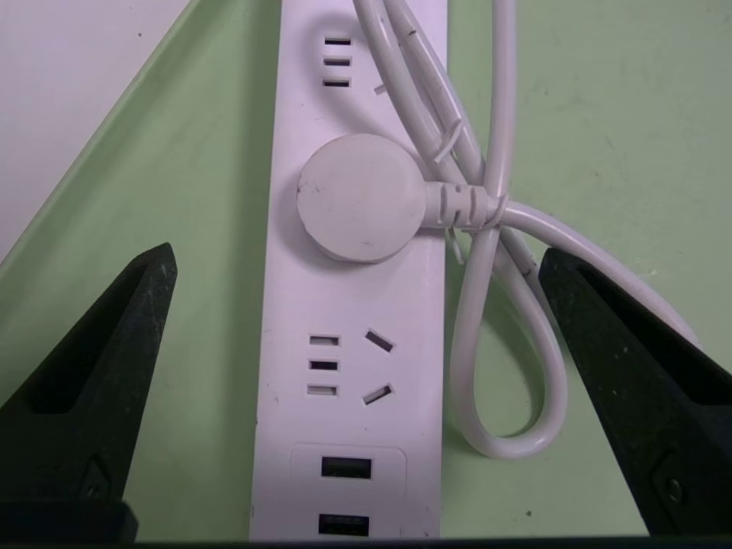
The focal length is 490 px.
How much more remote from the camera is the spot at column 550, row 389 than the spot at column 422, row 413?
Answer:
27 millimetres
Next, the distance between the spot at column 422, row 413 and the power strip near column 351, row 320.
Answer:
30 millimetres
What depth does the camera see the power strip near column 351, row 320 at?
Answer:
129 millimetres
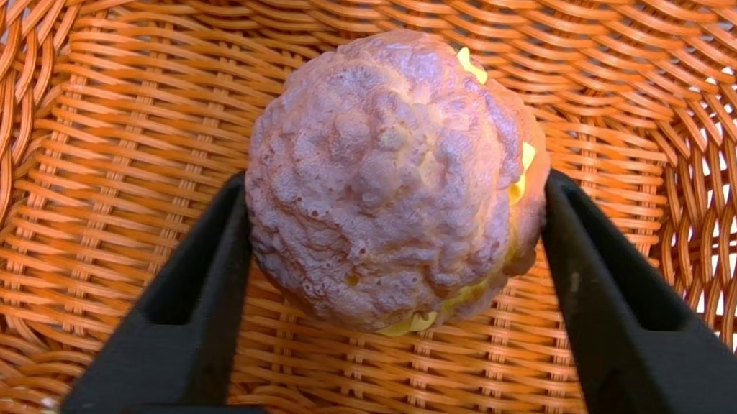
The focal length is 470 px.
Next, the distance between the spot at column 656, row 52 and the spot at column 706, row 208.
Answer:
58 millimetres
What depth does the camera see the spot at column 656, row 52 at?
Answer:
160 millimetres
